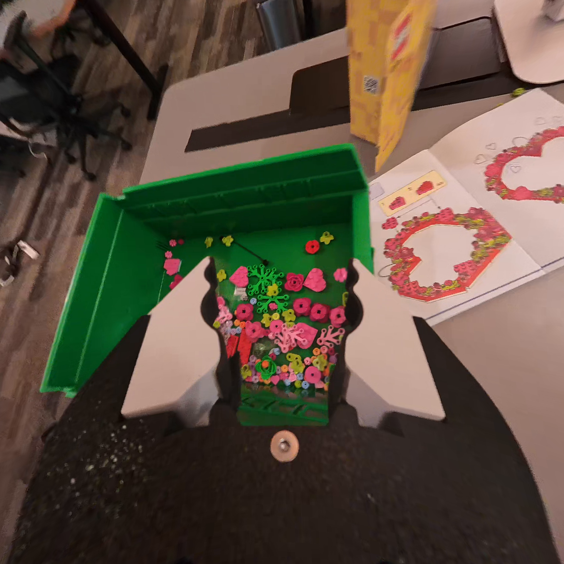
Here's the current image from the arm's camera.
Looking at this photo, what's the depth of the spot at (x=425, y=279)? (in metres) 0.234 metres.
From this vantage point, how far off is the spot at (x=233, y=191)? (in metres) It's roughly 0.243 metres from the lens.
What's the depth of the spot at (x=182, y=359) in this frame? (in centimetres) The spot at (x=182, y=359) sits about 7.2 centimetres away.
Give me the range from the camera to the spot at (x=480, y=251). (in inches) 8.9 inches, roughly.
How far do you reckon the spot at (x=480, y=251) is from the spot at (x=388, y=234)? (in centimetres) Looks like 8.3 centimetres.
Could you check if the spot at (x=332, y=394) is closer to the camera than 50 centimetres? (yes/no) Yes
